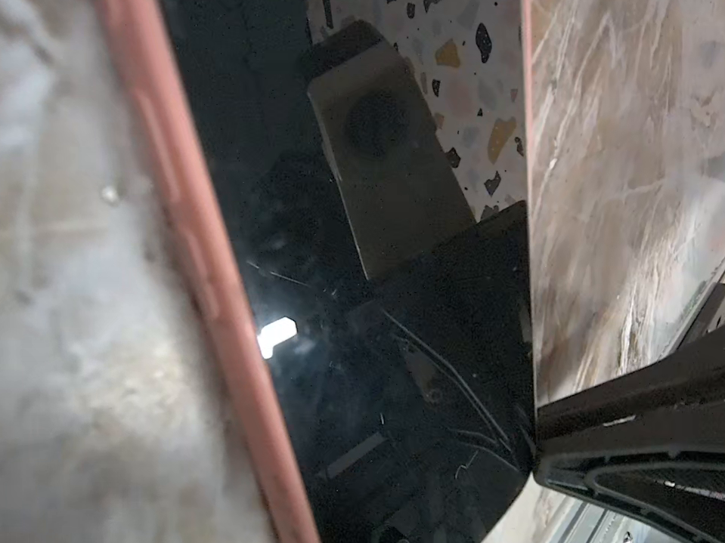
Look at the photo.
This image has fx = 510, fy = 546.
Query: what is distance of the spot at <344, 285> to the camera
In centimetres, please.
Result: The camera is 7.8 centimetres from the spot at <344, 285>.
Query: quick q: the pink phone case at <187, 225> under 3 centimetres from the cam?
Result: nope
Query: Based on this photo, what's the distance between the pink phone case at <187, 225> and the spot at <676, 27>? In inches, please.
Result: Roughly 9.0 inches.
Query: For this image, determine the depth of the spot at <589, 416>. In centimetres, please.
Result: I'd say 12.5 centimetres.
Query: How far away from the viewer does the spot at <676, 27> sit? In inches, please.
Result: 8.3 inches from the camera.
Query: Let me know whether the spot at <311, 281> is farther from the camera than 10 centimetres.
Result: nope
